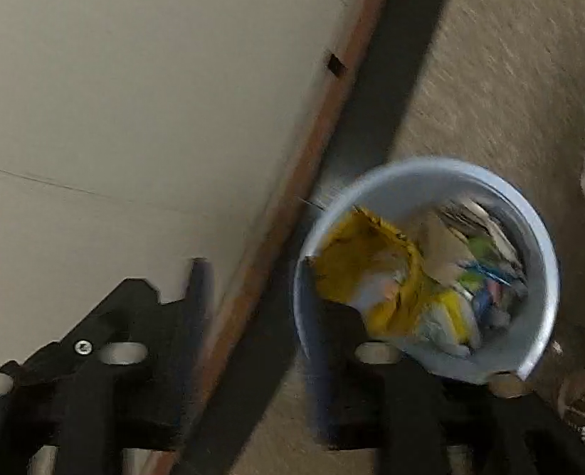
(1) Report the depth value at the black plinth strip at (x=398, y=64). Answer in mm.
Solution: 656 mm.
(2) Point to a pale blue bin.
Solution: (x=544, y=284)
